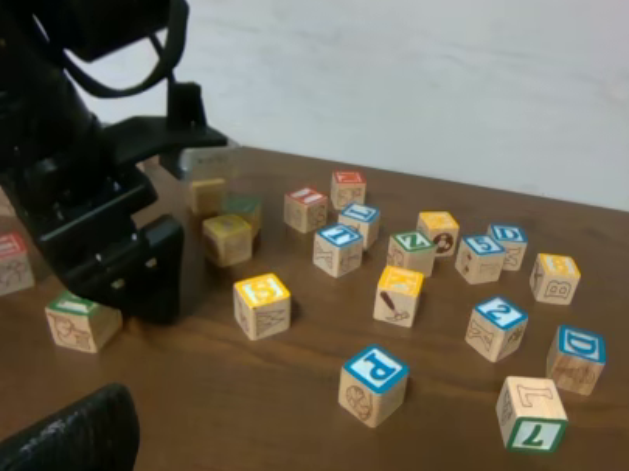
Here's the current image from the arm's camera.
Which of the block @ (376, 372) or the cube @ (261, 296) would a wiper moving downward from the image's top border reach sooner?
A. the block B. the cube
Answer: B. the cube
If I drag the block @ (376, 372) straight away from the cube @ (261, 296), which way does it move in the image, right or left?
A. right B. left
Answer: A. right
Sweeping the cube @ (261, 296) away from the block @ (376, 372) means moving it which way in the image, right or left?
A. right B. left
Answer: B. left
